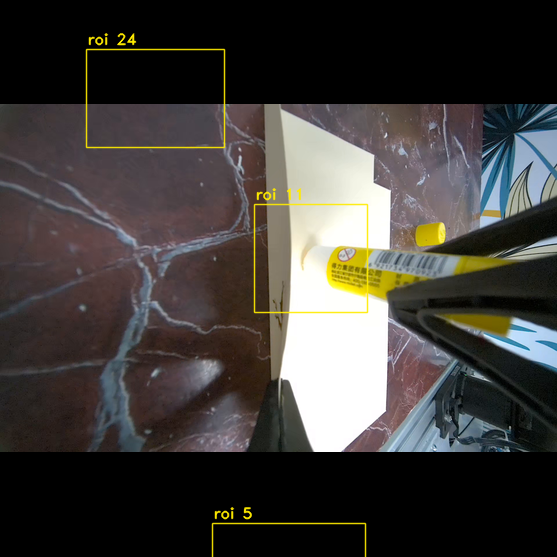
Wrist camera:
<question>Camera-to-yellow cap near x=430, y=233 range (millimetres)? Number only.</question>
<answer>238</answer>
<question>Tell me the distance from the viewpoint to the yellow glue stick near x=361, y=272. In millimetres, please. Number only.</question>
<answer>96</answer>
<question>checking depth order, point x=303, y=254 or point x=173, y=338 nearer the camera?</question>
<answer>point x=173, y=338</answer>
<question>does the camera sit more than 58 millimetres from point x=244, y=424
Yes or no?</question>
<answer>yes</answer>
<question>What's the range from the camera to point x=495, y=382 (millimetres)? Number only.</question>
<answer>64</answer>
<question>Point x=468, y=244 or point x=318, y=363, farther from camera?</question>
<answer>point x=318, y=363</answer>
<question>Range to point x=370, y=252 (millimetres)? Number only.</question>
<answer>98</answer>
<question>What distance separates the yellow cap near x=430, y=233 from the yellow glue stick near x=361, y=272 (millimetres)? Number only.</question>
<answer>208</answer>
